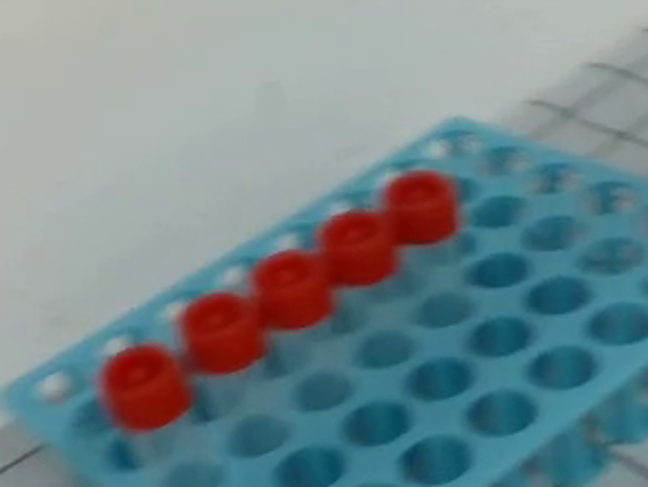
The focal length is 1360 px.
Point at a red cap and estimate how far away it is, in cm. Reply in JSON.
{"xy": [142, 380], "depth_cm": 44.4}
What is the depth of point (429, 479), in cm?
47.5
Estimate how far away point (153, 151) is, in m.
0.615
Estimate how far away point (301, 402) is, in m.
0.496
